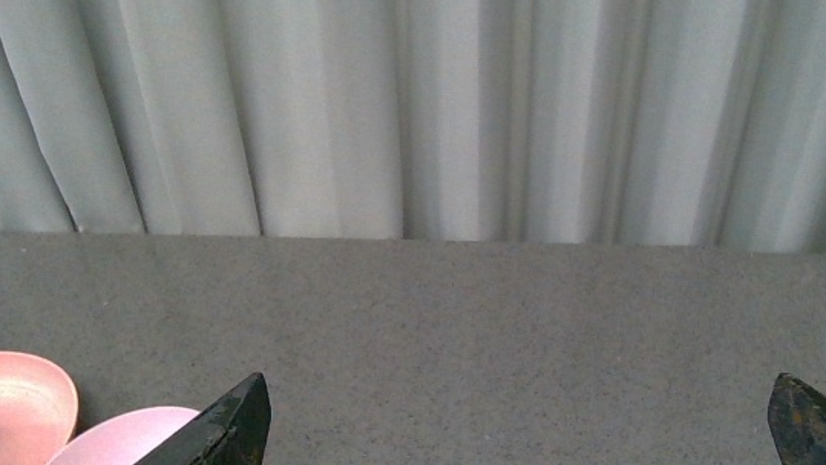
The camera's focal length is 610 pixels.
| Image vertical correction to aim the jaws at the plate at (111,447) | Down. |
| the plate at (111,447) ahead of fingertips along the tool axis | 21.8 cm. |
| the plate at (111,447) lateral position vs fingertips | Left 24.8 cm. |
